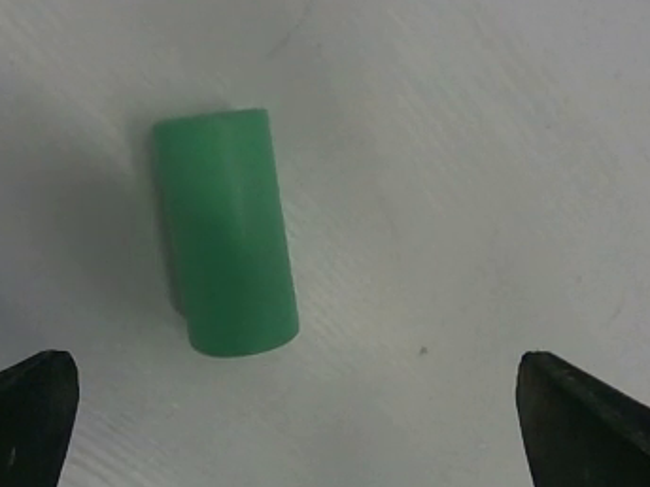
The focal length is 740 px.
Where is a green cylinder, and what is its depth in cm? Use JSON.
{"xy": [214, 161], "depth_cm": 17.3}
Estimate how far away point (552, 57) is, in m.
0.233
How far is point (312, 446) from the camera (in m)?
0.225
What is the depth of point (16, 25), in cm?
17.2
